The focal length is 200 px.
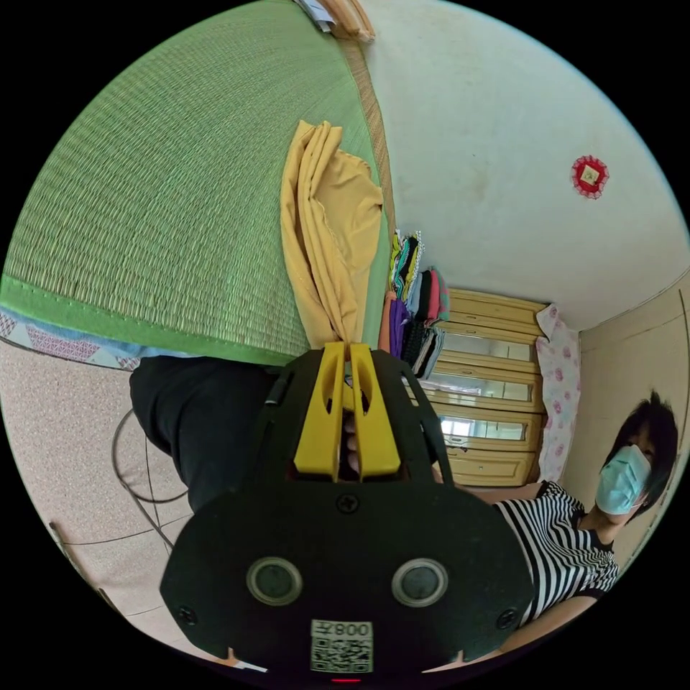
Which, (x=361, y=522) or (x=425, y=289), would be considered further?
(x=425, y=289)

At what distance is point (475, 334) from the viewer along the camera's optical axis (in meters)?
1.71

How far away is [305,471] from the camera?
6.1 cm

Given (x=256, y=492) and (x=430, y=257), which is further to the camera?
(x=430, y=257)

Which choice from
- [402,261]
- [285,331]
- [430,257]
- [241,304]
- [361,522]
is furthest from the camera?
[430,257]

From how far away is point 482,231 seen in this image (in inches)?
40.14

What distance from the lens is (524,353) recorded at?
5.102 feet

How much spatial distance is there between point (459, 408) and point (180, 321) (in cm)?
205.1

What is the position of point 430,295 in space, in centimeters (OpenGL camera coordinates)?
(63.6, 42.6, -145.6)

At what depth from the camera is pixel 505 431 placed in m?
1.55

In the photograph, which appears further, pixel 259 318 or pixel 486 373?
pixel 486 373

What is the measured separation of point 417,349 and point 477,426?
1.12m

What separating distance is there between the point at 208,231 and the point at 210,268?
0.03m

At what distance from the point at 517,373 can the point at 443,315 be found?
1043 millimetres

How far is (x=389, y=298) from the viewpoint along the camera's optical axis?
99.8 centimetres

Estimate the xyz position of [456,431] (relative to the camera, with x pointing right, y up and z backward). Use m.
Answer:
(1.050, -0.779, -1.694)

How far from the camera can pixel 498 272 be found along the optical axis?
1386 mm

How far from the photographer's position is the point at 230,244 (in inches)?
5.88

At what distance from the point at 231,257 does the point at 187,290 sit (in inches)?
2.16

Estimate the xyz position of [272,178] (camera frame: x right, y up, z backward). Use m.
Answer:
(-0.087, 0.199, -0.173)

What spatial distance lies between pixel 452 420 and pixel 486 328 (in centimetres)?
94.4

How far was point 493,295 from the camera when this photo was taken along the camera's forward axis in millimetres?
1713

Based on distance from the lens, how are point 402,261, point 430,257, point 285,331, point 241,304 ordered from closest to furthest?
point 241,304 → point 285,331 → point 402,261 → point 430,257
